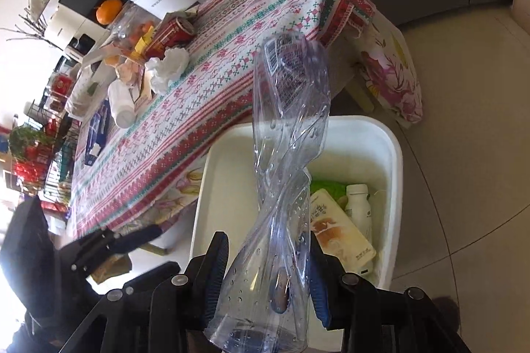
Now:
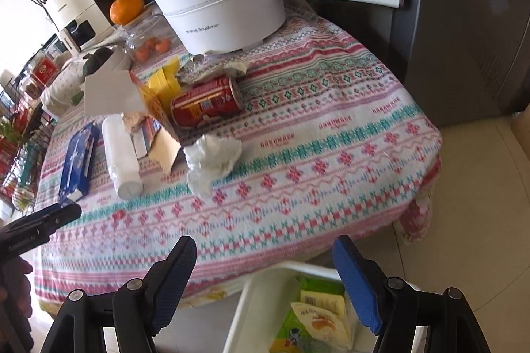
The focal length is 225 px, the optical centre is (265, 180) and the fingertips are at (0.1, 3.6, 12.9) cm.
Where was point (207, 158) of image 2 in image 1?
[160, 64]
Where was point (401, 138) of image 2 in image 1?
out of view
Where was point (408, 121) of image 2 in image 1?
out of view
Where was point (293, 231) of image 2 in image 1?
[216, 84]
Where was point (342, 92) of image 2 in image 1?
out of view
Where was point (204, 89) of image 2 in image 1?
[162, 32]
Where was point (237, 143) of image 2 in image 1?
[181, 50]
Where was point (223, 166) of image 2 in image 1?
[176, 69]
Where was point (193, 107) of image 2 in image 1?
[158, 46]
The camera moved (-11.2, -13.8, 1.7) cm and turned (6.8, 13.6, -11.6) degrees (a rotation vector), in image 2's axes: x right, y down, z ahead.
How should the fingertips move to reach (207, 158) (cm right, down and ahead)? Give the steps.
In image 1: (160, 64)
Lens distortion: too large to triangulate
Estimated depth ≈ 21.4 cm
Right of the camera ≈ -5.7 cm
Down from the camera ≈ -2.1 cm
From the fingertips = (right, down, depth) - fingertips = (-5.7, -2.1, 21.4) - (0.1, 3.6, 12.9) = (-5.8, -5.7, 8.5) cm
Would closing now pinch that exact spot? no
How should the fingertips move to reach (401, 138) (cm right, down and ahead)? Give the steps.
In image 1: out of view, so can't triangulate
Estimated depth ≈ 20.1 cm
Right of the camera ≈ 14.1 cm
Down from the camera ≈ -4.4 cm
From the fingertips = (right, down, depth) - fingertips = (14.1, -4.4, 20.1) - (0.1, 3.6, 12.9) = (14.0, -8.0, 7.2) cm
Would closing now pinch that exact spot? no
